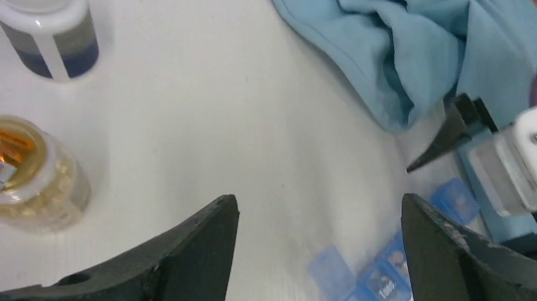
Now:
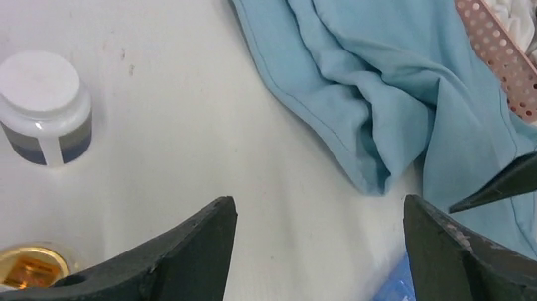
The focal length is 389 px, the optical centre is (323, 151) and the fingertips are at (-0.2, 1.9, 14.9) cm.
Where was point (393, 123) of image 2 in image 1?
[418, 52]
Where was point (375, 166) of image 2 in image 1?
[398, 99]
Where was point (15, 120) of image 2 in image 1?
[6, 11]
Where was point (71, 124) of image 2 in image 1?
[66, 23]
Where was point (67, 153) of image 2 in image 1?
[71, 64]
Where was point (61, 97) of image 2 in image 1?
out of view
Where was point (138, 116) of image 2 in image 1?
[147, 39]
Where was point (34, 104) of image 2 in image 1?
out of view
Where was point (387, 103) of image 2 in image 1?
[411, 31]
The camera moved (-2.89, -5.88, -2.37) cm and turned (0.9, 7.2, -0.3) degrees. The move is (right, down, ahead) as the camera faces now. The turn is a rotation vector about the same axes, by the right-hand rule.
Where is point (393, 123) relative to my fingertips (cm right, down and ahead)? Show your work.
In image 1: (418, 52)
Lens distortion: small
Without the rotation = (418, 52) rotated by (-0.9, -7.2, 0.3) degrees = (368, 61)
Disparity in y = 61 − 123 = -62 px
Pixels from centre = 61 − 151 = -90 px
Depth = (focal length × move down − pixels from centre × move ahead) / disparity = (389 × (-5.88) − (-90) × (-2.37)) / (-62) = (-2287.32 − 213.3) / (-62) = -2500.62 / (-62) = 40.3 cm
Right of the camera = (x − centre x) × depth / focal length = (393 − 323) × 40.3 / 389 = 7.3 cm
Down from the camera = (y − centre y) × depth / focal length = (123 − 151) × 40.3 / 389 = -2.9 cm
Offset = (right, down, depth) − fingertips = (7.3, -2.9, 40.3) − (-0.2, 1.9, 14.9) = (7.5, -4.8, 25.4) cm
If I closed now, would that point be between the fingertips? no
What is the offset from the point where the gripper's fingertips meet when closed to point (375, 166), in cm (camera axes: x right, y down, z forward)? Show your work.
In image 1: (398, 99)
Lens distortion: small
Without the rotation = (398, 99) rotated by (-0.9, -7.2, 0.3) degrees = (348, 106)
Disparity in y = 106 − 166 = -60 px
Pixels from centre = 106 − 151 = -45 px
Depth = (focal length × move down − pixels from centre × move ahead) / disparity = (389 × (-5.88) − (-45) × (-2.37)) / (-60) = (-2287.32 − 106.65) / (-60) = -2393.97 / (-60) = 39.9 cm
Right of the camera = (x − centre x) × depth / focal length = (375 − 323) × 39.9 / 389 = 5.3 cm
Down from the camera = (y − centre y) × depth / focal length = (166 − 151) × 39.9 / 389 = 1.5 cm
Offset = (right, down, depth) − fingertips = (5.3, 1.5, 39.9) − (-0.2, 1.9, 14.9) = (5.5, -0.4, 25.0) cm
If I closed now, would that point be between the fingertips? no
